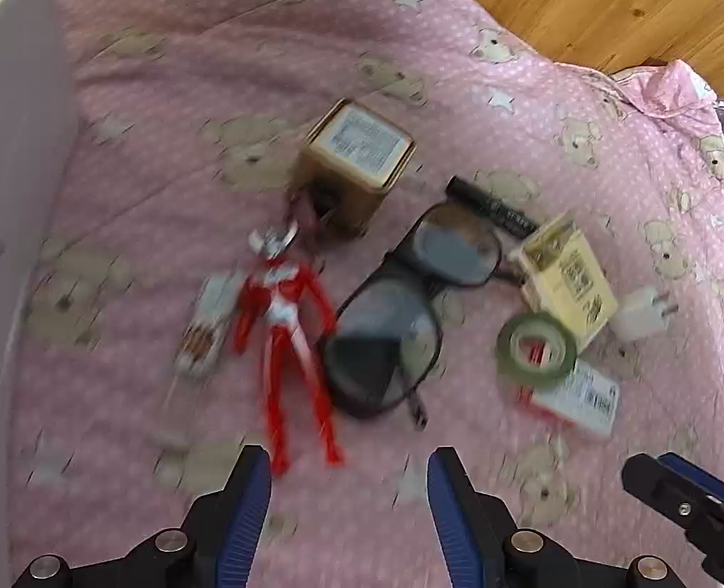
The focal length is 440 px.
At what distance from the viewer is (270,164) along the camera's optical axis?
236mm

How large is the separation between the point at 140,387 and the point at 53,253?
0.09 metres

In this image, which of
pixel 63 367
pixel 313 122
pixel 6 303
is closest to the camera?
pixel 6 303

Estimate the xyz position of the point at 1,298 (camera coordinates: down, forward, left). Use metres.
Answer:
(-0.003, 0.141, 0.153)

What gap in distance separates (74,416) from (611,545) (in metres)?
0.33

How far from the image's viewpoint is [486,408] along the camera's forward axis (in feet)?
0.75

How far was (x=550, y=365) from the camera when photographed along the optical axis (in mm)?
232

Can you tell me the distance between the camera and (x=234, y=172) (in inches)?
8.96

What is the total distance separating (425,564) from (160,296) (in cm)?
18.6

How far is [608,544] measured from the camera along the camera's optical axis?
0.23m

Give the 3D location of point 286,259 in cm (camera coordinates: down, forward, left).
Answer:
(-1.7, 21.5, 3.7)

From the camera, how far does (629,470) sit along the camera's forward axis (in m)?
0.16

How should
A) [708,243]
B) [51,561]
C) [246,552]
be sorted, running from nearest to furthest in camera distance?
[51,561]
[246,552]
[708,243]

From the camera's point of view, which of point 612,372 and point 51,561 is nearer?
point 51,561

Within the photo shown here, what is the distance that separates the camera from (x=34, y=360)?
163 mm

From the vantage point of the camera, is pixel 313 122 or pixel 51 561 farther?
pixel 313 122

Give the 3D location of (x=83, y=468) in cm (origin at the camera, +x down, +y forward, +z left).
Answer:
(7.4, 15.5, 12.5)

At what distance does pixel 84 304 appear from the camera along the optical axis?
0.590 ft

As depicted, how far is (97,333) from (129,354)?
0.064 feet

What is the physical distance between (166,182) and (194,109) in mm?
55

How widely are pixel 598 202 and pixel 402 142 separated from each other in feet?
0.68

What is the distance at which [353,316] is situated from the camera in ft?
0.67

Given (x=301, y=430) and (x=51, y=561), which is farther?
(x=301, y=430)
